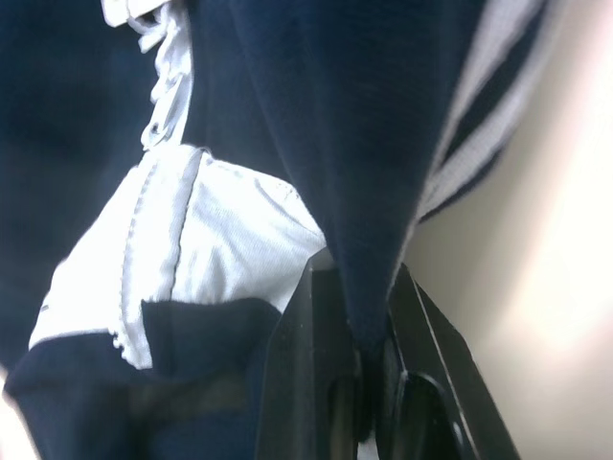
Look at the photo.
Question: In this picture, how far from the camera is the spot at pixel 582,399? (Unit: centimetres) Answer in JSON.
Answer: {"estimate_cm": 9.8}

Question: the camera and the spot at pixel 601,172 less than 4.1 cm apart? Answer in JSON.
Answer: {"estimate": false}

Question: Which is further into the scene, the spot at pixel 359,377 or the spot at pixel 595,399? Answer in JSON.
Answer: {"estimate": "spot at pixel 595,399"}

